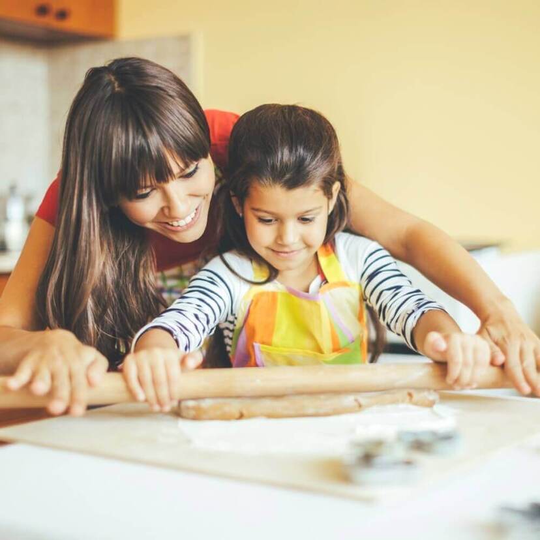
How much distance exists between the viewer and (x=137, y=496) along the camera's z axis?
2.22ft

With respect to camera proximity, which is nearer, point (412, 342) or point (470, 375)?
point (470, 375)

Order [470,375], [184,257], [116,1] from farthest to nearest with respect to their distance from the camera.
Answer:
[116,1] > [184,257] > [470,375]

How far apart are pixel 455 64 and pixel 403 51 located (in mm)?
181

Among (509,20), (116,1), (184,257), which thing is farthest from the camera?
(116,1)

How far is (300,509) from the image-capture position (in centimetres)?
64

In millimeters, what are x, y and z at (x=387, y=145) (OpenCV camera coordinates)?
(367, -389, 2441)

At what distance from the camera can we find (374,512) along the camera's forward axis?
621 millimetres

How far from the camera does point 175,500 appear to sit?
0.67m

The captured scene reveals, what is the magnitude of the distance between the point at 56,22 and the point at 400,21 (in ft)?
4.38

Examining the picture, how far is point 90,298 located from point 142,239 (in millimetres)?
144

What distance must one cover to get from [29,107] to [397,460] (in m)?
2.96

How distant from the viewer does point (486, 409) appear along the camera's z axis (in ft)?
3.11

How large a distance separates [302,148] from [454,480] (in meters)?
0.65

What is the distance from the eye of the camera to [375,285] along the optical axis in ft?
4.12

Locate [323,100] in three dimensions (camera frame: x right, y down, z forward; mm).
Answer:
(177, -558, 2561)

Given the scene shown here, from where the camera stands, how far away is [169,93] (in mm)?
1196

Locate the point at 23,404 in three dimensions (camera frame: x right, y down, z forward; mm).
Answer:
(-291, 158, 920)

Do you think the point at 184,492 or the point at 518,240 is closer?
the point at 184,492

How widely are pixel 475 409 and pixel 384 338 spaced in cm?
64

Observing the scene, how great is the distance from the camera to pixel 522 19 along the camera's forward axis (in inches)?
85.2

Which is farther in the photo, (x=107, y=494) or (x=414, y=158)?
(x=414, y=158)

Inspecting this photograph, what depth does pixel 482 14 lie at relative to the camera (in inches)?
88.1
